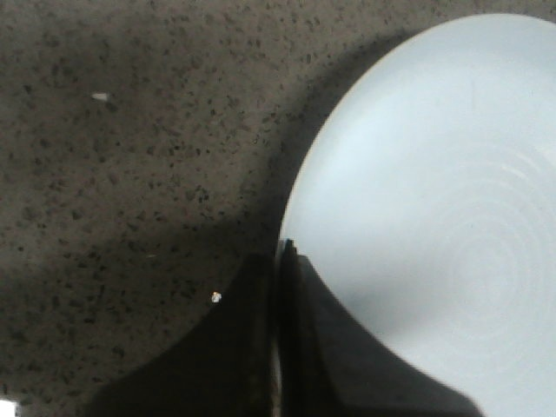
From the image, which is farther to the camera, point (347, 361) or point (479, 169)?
point (479, 169)

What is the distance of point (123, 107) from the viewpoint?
0.135 metres

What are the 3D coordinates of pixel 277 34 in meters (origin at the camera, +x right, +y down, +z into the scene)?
(0.000, -0.056, 0.155)

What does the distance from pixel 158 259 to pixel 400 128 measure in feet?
0.316

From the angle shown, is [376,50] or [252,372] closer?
[252,372]

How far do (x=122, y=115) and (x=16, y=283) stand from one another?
0.057 meters

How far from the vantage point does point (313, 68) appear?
6.22 inches

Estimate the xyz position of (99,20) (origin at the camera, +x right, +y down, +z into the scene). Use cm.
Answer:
(-5.7, -5.3, 13.6)

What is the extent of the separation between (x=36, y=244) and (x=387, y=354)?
101 mm

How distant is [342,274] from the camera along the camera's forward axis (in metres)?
0.147

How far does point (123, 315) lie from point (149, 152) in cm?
5.0

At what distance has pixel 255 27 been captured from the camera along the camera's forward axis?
0.502 ft

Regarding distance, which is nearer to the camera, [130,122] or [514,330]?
[130,122]

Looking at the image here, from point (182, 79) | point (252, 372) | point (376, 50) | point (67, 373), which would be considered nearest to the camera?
point (252, 372)

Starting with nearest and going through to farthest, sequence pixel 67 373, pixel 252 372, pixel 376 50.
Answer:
pixel 252 372 → pixel 67 373 → pixel 376 50

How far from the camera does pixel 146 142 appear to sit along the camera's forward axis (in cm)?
13.6

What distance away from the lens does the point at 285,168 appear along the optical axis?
0.150m

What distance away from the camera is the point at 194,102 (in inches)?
5.61

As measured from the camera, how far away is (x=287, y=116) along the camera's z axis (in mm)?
153

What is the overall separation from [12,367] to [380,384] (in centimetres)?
10.5

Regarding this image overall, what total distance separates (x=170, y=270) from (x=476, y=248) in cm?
11.6

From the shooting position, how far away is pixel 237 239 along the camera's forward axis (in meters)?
0.142

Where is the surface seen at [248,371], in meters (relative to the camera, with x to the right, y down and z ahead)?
(-0.004, 0.027, 0.064)
